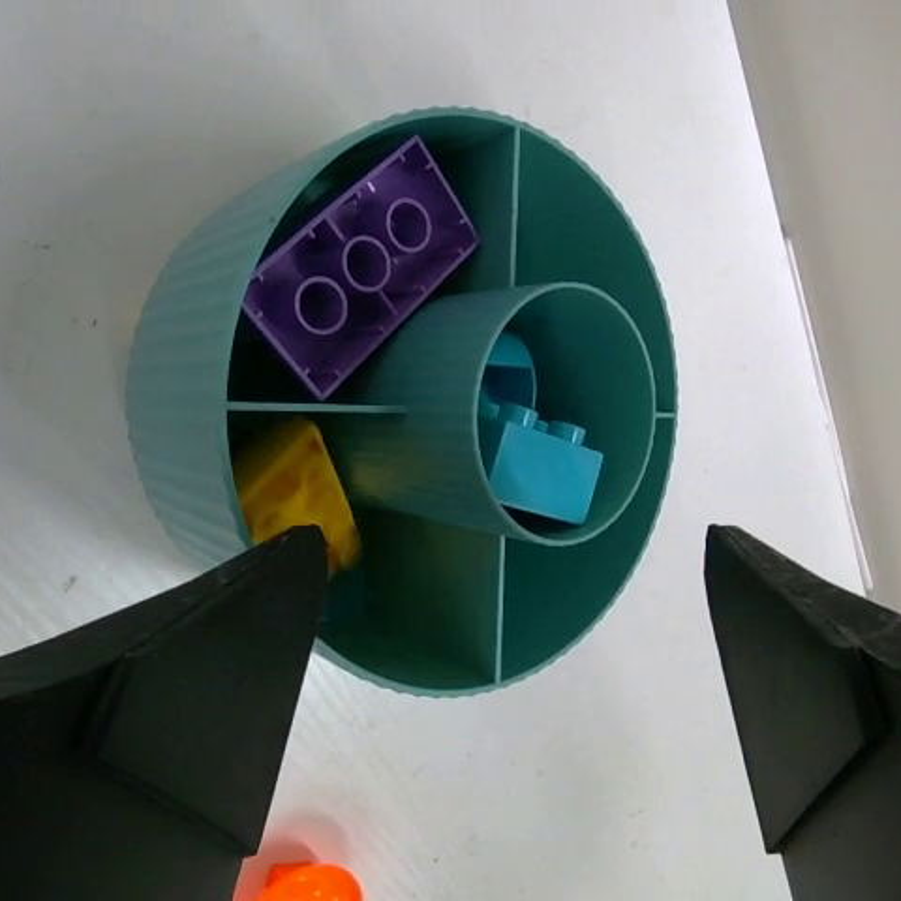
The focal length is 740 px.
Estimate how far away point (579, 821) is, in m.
0.377
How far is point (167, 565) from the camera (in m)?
0.227
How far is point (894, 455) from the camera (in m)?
0.555
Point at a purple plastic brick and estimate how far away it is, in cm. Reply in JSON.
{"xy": [327, 299], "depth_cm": 17.2}
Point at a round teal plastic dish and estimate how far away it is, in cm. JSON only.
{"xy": [464, 599], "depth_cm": 20.5}
